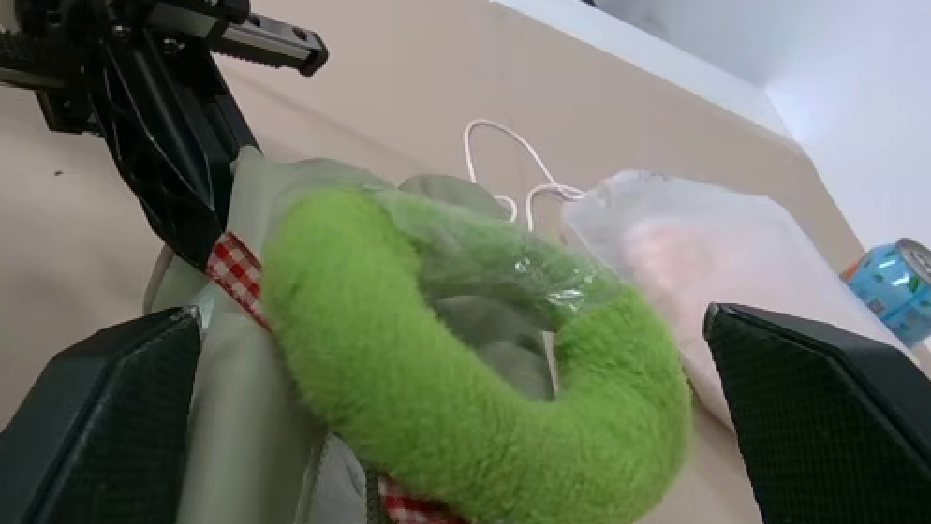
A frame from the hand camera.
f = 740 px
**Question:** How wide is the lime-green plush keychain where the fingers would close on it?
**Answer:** 6.7 cm.

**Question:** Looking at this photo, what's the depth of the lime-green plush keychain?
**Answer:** 9.9 cm.

